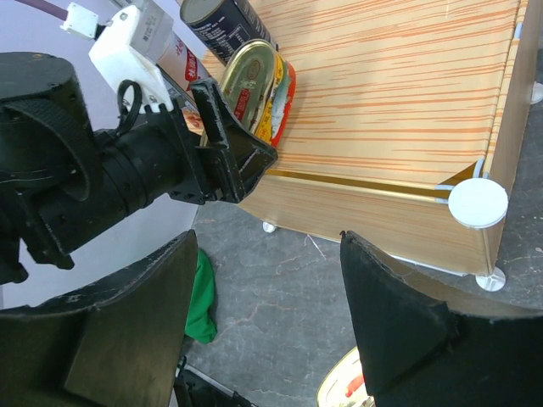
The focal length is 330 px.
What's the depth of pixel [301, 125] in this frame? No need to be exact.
about 35 centimeters

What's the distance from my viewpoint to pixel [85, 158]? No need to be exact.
about 18 centimeters

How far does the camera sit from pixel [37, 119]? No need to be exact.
about 16 centimeters

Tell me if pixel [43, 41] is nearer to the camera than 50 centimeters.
no

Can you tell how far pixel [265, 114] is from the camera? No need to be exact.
about 33 centimeters

